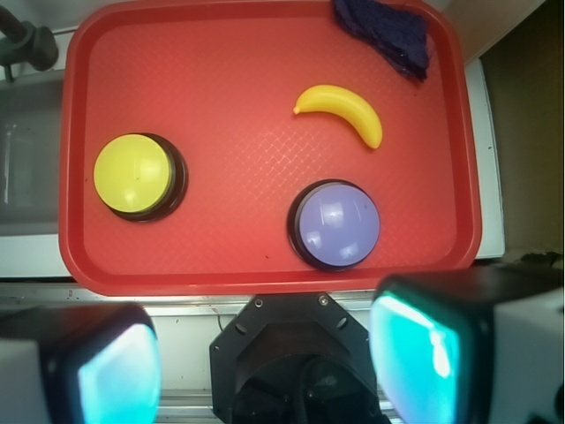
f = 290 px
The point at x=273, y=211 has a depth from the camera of 0.29 metres.
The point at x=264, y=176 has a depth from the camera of 0.29 metres.
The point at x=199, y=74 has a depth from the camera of 0.29 metres.
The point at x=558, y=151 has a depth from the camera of 0.24 metres.
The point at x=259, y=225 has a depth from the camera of 0.29 metres.
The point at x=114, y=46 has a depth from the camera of 0.29 metres.
